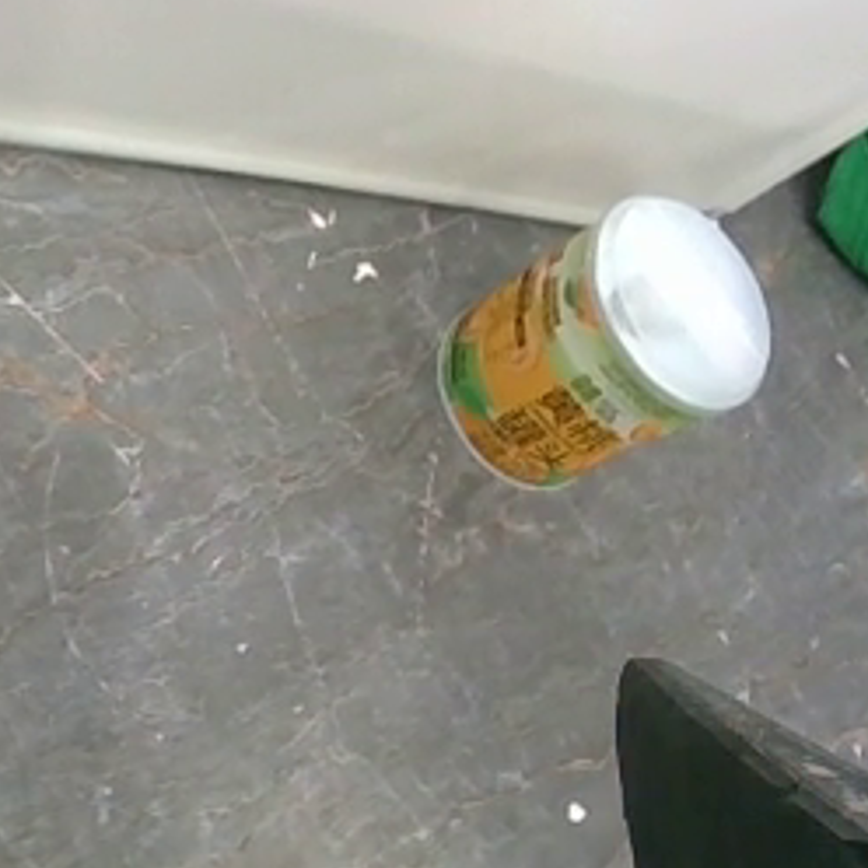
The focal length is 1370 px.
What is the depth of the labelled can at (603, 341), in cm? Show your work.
True size ~ 10.9 cm
Endpoints: (452, 417), (747, 270)
Apparent size = sqrt((747 - 452)**2 + (417 - 270)**2) = 330 px
Distance = focal length * true size / apparent size = 1370 * 10.9 / 330 = 45.3 cm
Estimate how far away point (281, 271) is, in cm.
47.2
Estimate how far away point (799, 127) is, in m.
0.50
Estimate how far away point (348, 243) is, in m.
0.49
